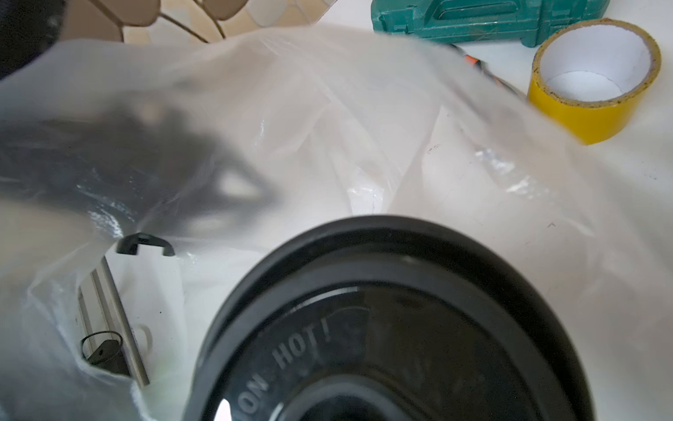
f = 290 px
Input: what is distance of the spot at pixel (576,297) to the camera
[inches]
Output: ~8.1 inches
Input: is the spot at pixel (423,18) more distant from the lens than the spot at pixel (637,222)
True or false?
Output: True
Input: Which object lies further away from the lens, the spot at pixel (217,404) or the spot at pixel (405,50)?
Output: The spot at pixel (405,50)
Input: How much distance lies between the spot at pixel (423,18) and the spot at pixel (405,50), point to point (inches)?
Output: ~1.4 inches
Input: Less than 5.4 inches between the lens and the spot at pixel (647,196)? True or false?
Output: False
Input: So how far away from us is the spot at pixel (531,91) in this picture (inches)?
Output: ~10.1 inches
